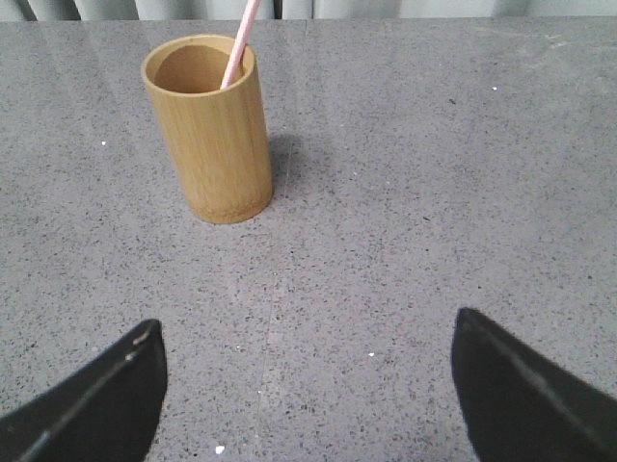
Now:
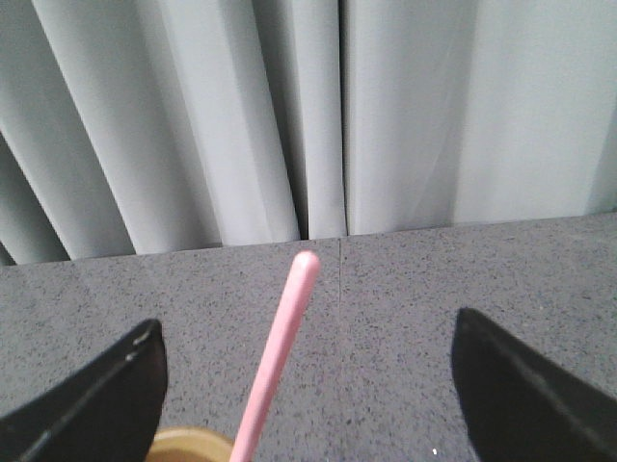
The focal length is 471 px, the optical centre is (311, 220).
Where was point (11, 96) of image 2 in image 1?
out of view
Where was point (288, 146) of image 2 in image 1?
out of view
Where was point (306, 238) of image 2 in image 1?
[279, 17]
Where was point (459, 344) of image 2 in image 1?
on the gripper
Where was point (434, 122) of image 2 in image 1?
out of view
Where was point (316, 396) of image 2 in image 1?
[280, 103]
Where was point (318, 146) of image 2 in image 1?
out of view
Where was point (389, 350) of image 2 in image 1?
[333, 83]
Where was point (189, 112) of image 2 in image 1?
out of view
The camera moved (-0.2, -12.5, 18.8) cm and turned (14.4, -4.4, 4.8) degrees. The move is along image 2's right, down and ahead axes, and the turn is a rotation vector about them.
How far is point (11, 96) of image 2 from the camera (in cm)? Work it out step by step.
In image 1: out of view, so can't triangulate
Estimated depth ≈ 44.5 cm
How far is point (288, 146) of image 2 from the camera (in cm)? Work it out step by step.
In image 1: out of view, so can't triangulate
Estimated depth ≈ 49.0 cm
